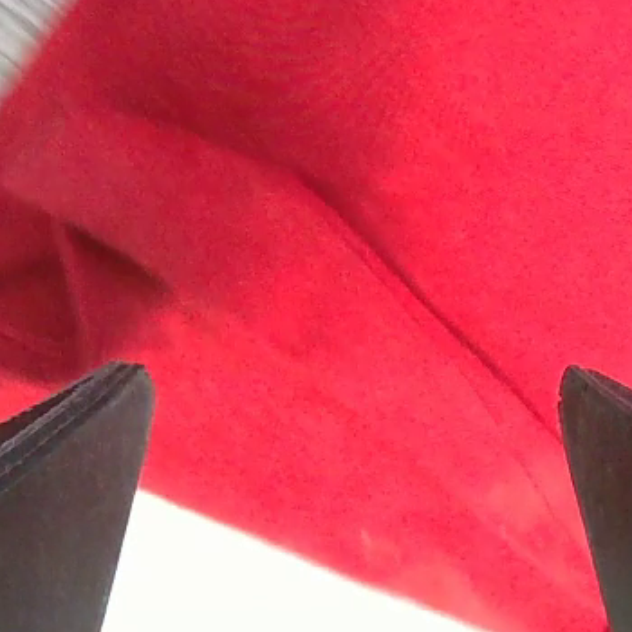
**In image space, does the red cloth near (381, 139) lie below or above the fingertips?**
Above

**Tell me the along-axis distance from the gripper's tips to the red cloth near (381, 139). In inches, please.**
2.8 inches

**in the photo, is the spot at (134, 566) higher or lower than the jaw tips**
Lower

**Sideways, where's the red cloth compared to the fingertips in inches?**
Right 0.3 inches

